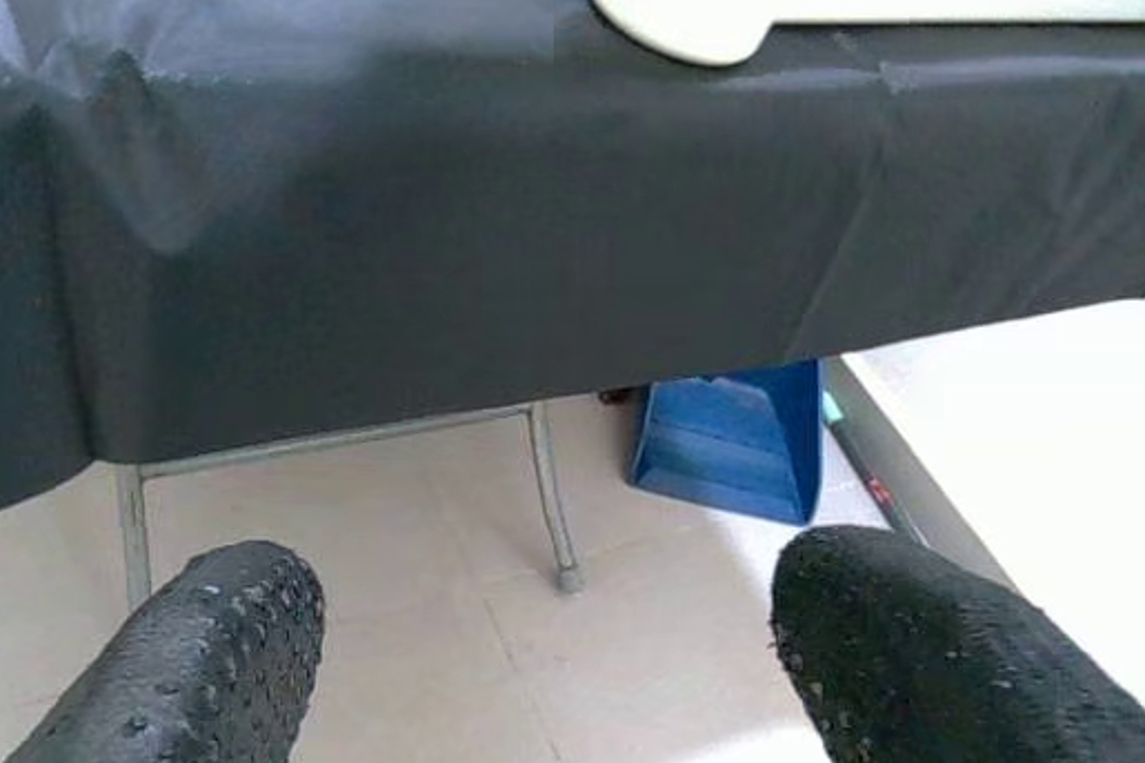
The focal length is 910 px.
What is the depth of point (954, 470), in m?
1.093
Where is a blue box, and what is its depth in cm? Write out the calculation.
Location: (732, 437)
Opposite edges: (632, 443), (821, 443)
Apparent size = 821 - 632 = 189 px
Actual size: about 23.3 cm
Distance from the camera = focal length * actual size / apparent size = 910 * 23.3 / 189 = 112.2 cm
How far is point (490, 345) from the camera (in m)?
0.312
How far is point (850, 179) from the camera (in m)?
0.318
